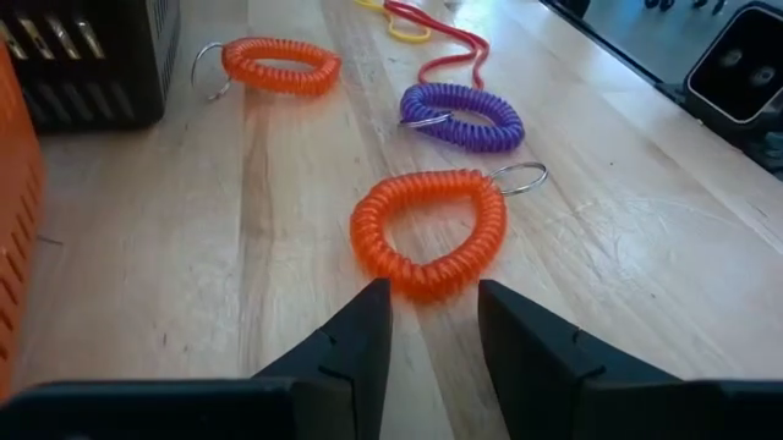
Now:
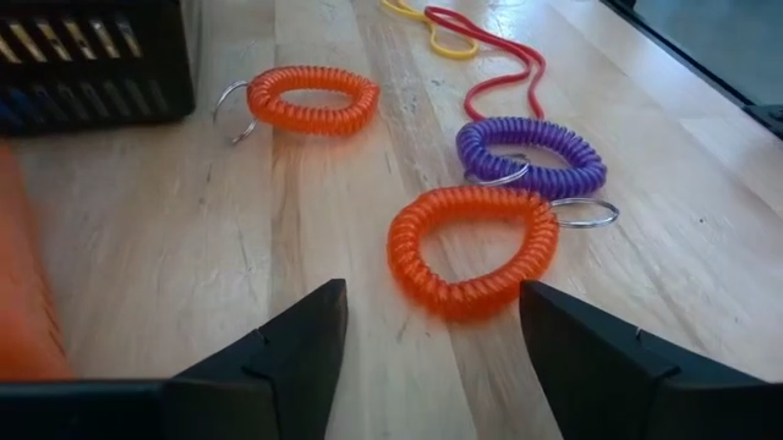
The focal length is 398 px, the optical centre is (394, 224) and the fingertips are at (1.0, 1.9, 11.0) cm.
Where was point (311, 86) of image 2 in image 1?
[280, 56]
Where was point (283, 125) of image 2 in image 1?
[254, 82]
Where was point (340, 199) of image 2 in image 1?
[304, 145]
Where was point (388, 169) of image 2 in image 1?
[347, 124]
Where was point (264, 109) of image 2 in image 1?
[237, 68]
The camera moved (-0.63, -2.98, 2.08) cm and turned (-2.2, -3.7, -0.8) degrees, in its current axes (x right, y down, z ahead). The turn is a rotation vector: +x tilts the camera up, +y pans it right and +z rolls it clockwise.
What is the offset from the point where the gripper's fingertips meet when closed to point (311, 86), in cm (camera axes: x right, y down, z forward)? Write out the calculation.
In image 1: (280, 56)
Lens distortion: small
Corrected for the turn = (280, 56) rotated by (2.2, 3.7, 0.8) degrees = (308, 39)
Shift in y = 39 - 86 = -47 px
Pixels from centre = 39 - 224 = -185 px
Depth = (focal length * move down - pixels from centre * move ahead) / shift = (398 * (-2.98) - (-185) * 2.08) / (-47) = (-1186.04 - (-384.8)) / (-47) = -801.24 / (-47) = 17.0 cm
Right of the camera = (x - centre x) * depth / focal length = (311 - 394) * 17.0 / 398 = -3.5 cm
Down from the camera = (y - centre y) * depth / focal length = (86 - 224) * 17.0 / 398 = -5.9 cm
Offset = (right, down, depth) - fingertips = (-3.5, -5.9, 17.0) - (1.0, 1.9, 11.0) = (-4.5, -7.8, 6.0) cm
Between the fingers? no
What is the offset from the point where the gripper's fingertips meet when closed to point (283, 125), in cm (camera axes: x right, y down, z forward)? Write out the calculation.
In image 1: (254, 82)
Lens distortion: small
Corrected for the turn = (254, 82) rotated by (2.2, 3.7, 0.8) degrees = (283, 66)
Shift in y = 66 - 125 = -59 px
Pixels from centre = 66 - 224 = -158 px
Depth = (focal length * move down - pixels from centre * move ahead) / shift = (398 * (-2.98) - (-158) * 2.08) / (-59) = (-1186.04 - (-328.64)) / (-59) = -857.4 / (-59) = 14.5 cm
Right of the camera = (x - centre x) * depth / focal length = (283 - 394) * 14.5 / 398 = -4.0 cm
Down from the camera = (y - centre y) * depth / focal length = (125 - 224) * 14.5 / 398 = -3.6 cm
Offset = (right, down, depth) - fingertips = (-4.0, -3.6, 14.5) - (1.0, 1.9, 11.0) = (-5.0, -5.5, 3.5) cm
Between the fingers? no
